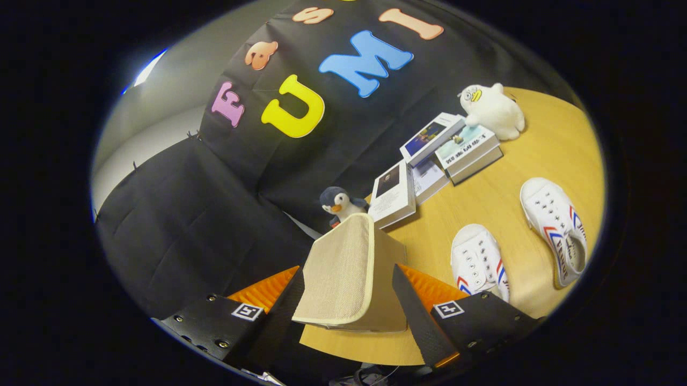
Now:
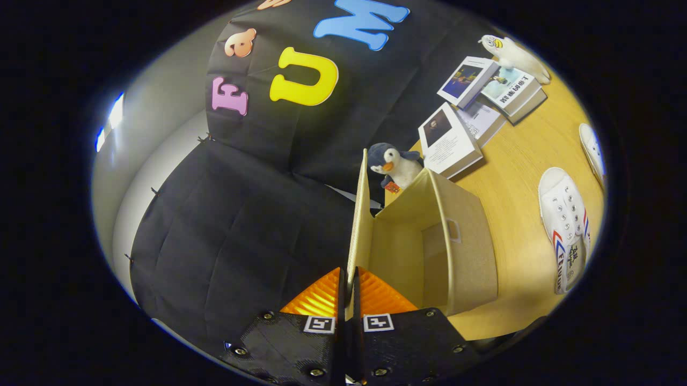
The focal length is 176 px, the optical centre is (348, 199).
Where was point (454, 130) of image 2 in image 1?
[400, 185]
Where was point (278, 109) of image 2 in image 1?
[264, 131]
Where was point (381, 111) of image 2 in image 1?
[350, 156]
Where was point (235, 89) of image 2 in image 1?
[236, 99]
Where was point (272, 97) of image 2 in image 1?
[263, 119]
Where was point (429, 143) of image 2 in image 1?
[377, 195]
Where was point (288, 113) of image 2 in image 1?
[271, 137]
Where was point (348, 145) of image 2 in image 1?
[312, 182]
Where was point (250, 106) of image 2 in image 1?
[242, 120]
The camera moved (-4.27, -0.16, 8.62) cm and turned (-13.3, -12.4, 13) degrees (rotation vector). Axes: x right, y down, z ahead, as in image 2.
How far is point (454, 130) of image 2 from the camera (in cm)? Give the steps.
In image 1: (400, 185)
Lens distortion: too large to triangulate
Estimated depth ≈ 37.2 cm
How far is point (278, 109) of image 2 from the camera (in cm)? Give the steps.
In image 1: (264, 131)
Lens distortion: too large to triangulate
Estimated depth ≈ 75.1 cm
